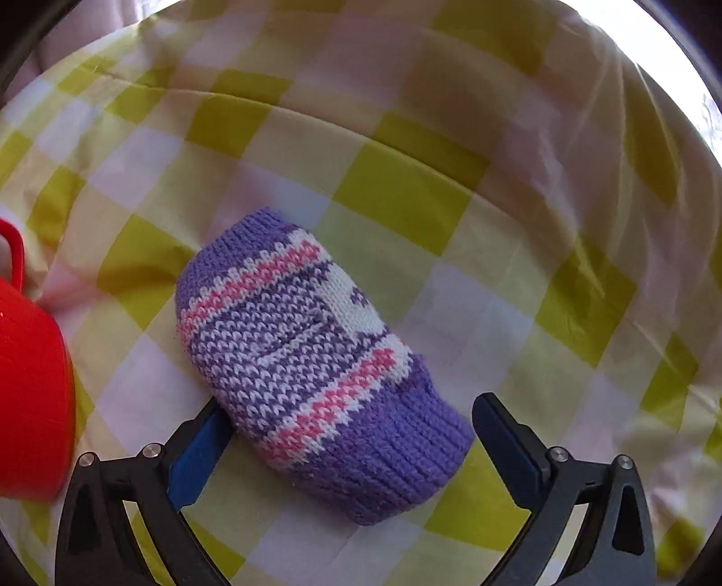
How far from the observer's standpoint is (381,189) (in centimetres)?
11.8

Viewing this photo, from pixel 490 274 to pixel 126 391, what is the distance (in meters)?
0.20

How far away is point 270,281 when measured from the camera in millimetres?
100

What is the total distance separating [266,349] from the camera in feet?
0.30

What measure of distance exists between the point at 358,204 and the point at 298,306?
0.06m

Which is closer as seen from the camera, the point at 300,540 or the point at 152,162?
the point at 300,540

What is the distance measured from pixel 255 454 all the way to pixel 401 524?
2.91 inches

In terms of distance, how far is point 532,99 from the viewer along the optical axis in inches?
3.16

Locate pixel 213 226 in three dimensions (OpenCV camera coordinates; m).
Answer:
(-0.079, -0.045, 0.134)

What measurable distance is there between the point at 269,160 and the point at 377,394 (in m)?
0.12

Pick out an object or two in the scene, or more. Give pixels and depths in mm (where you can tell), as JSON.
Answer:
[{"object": "red mug", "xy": [32, 383]}, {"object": "desk", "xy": [518, 315], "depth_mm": 117}]

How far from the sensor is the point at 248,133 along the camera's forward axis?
0.393 feet

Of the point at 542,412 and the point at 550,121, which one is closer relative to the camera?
the point at 550,121

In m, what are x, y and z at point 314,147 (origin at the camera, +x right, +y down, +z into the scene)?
(-0.020, -0.078, 0.118)

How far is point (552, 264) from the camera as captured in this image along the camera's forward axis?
0.11 meters

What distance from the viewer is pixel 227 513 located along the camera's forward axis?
9.1cm

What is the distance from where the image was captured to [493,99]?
88 millimetres
